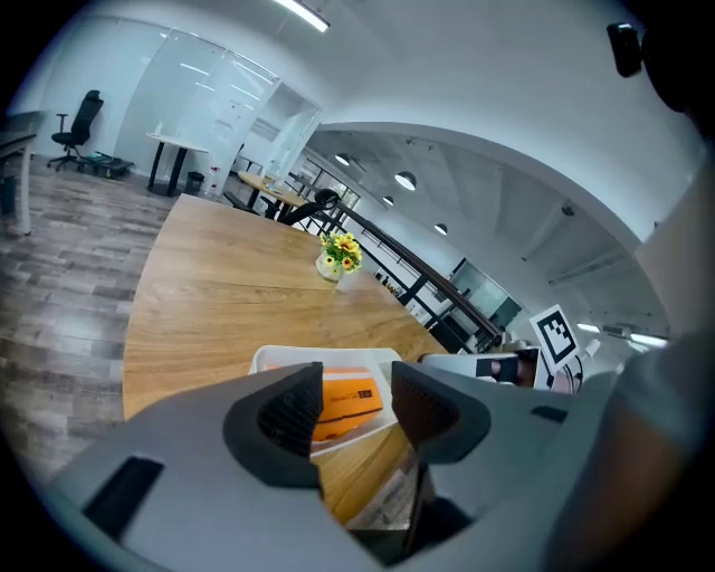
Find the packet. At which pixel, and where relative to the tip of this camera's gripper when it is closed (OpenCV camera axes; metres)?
[348,400], offset (-0.019, 0.090, 0.069)

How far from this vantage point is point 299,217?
1108mm

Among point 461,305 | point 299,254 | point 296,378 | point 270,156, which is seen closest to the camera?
point 296,378

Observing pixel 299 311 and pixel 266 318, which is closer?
pixel 266 318

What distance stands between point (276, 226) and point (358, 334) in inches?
25.34

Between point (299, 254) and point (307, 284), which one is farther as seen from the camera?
point (299, 254)

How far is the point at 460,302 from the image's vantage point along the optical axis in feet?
3.21

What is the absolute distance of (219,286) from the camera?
11.70 inches

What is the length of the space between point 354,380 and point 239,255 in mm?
442

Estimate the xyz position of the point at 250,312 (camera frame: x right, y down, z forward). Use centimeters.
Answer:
(-21.3, 6.1, 30.4)

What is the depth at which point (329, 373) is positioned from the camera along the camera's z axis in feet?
0.63

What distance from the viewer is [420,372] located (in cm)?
7.4

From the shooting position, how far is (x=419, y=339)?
2.230 feet

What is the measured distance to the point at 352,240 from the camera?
2.050 feet

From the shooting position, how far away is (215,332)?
223 mm

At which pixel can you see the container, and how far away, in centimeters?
(278, 354), 17.4 centimeters

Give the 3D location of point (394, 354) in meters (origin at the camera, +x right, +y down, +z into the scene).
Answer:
(0.073, 0.141, 0.306)

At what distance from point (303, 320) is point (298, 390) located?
330mm

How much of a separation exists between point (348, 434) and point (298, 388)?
15.0 cm
